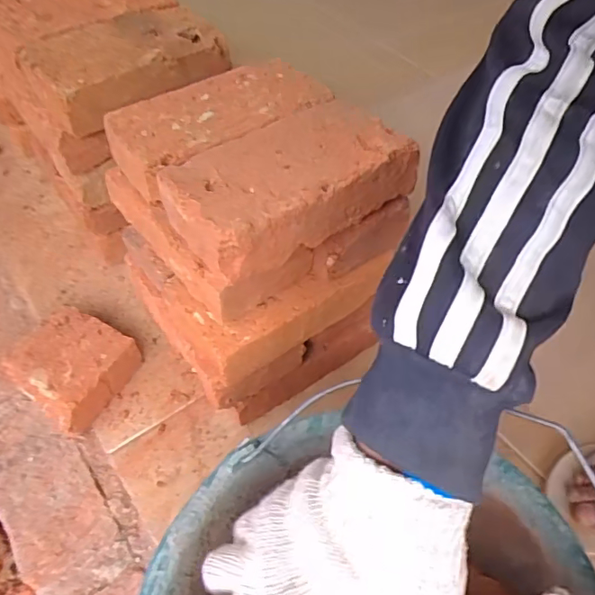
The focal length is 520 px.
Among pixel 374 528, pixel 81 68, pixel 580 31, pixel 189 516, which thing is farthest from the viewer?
pixel 81 68

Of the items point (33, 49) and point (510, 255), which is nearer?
point (510, 255)

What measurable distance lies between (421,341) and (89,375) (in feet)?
1.288

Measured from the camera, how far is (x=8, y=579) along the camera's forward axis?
48.5 centimetres

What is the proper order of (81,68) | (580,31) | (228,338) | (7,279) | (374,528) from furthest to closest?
(7,279) > (81,68) > (228,338) > (374,528) > (580,31)

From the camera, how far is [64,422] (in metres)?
0.492

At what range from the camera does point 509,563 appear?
357 mm

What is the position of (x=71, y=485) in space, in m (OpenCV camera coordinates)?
(-0.212, 0.176, 0.493)

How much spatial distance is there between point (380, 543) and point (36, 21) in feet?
1.789

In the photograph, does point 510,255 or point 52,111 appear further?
point 52,111

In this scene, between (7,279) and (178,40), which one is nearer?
(178,40)

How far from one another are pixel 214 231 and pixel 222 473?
0.161m

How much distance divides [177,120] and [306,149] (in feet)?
0.382

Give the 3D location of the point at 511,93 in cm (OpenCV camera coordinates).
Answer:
(8.4, -8.0, 20.1)

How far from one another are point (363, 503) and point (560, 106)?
0.179 m

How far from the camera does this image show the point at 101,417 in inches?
20.90

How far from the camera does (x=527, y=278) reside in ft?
0.689

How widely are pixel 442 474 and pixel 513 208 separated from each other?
0.363ft

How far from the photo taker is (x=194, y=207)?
36.4cm

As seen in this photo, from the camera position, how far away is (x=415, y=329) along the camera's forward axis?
21.0 cm

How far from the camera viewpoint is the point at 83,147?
497 mm

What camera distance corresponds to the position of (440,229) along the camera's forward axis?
206 mm

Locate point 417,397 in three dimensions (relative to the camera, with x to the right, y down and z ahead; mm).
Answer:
(50, 42, 218)
